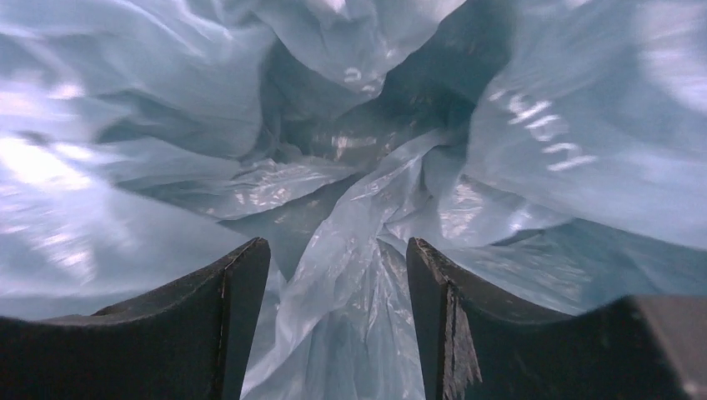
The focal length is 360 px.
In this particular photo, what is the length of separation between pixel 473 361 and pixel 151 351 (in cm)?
6.0

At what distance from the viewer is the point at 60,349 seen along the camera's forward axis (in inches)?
1.82

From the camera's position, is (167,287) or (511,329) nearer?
(511,329)

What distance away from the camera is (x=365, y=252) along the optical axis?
0.688 feet

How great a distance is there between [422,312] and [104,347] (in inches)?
3.57

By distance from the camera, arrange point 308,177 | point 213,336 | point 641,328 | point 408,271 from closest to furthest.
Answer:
1. point 641,328
2. point 213,336
3. point 408,271
4. point 308,177

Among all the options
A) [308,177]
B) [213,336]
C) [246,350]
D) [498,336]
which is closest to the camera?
[498,336]

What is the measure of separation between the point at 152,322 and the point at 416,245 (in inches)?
3.58

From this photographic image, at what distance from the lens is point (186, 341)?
77 millimetres

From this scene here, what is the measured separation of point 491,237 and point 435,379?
7.9cm

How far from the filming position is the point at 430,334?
0.11 meters

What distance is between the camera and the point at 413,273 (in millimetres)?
135

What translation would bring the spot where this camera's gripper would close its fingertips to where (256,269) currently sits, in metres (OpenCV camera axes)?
(-0.028, 0.007, -0.016)

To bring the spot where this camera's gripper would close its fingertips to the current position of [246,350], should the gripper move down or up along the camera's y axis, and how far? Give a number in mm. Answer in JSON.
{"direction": "down", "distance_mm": 32}

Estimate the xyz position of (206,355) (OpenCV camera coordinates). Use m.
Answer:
(-0.036, 0.037, 0.087)

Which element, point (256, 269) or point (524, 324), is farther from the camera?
point (256, 269)

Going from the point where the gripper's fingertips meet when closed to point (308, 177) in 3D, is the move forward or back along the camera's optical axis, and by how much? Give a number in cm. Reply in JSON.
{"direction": "forward", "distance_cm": 7.9}

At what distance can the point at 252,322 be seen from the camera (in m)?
0.13

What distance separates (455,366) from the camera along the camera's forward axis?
8.4cm

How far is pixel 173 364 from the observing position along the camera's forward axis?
0.07 metres

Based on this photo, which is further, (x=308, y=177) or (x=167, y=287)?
(x=308, y=177)

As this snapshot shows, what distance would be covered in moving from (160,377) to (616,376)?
0.07 meters

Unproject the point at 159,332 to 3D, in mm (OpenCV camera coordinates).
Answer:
(-36, 24, 66)

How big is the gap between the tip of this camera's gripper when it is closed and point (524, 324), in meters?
0.10

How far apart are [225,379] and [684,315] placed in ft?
0.34

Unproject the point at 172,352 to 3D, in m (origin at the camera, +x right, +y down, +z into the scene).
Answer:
(-0.036, 0.029, 0.071)

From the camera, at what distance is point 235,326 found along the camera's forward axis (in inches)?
4.25
